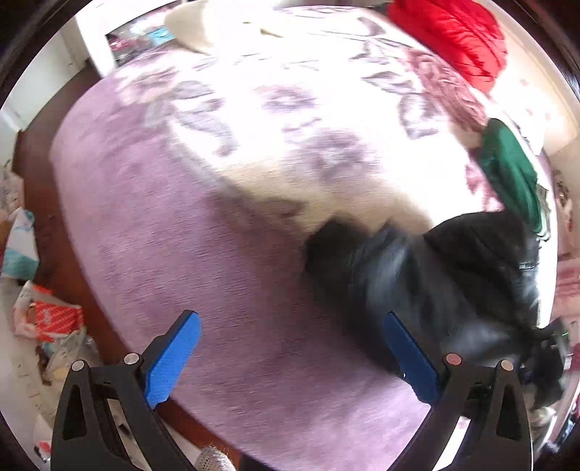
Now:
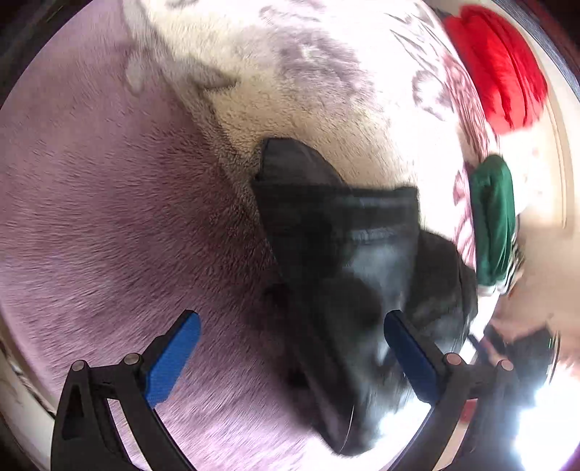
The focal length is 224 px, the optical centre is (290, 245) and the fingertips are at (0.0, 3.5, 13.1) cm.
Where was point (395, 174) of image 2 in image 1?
[416, 209]
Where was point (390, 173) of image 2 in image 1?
[409, 210]
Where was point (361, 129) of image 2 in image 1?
[384, 192]
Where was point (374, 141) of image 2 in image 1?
[395, 195]
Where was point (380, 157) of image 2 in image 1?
[402, 203]
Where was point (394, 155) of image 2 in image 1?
[407, 195]
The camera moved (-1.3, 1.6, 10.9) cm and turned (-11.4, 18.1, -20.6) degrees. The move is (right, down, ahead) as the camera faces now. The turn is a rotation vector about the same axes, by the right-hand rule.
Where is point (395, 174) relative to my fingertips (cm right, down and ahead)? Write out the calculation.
Same point in image 1: (416, 209)
Lens distortion: too large to triangulate
Depth by eye ≈ 22.6 cm
Right of the camera ≈ 12.0 cm
Down from the camera ≈ -8.1 cm
Offset = (right, down, depth) - fingertips = (12.0, -8.1, 22.6) - (0.0, 3.5, 13.1) = (12.0, -11.6, 9.5) cm
Between the fingers? no
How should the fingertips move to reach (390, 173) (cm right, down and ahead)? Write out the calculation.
Same point in image 1: (409, 210)
Lens distortion: too large to triangulate
Depth by eye ≈ 22.2 cm
Right of the camera ≈ 11.1 cm
Down from the camera ≈ -8.0 cm
Offset = (right, down, depth) - fingertips = (11.1, -8.0, 22.2) - (0.0, 3.5, 13.1) = (11.1, -11.5, 9.1) cm
Between the fingers? no
